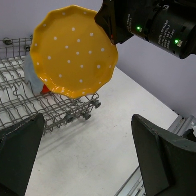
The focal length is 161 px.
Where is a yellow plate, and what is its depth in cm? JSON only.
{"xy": [73, 51], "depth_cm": 36.2}
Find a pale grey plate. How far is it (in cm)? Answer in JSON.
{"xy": [31, 75], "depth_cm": 60.2}
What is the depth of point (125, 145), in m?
0.584
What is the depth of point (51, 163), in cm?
46.6
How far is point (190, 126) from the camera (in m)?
0.755
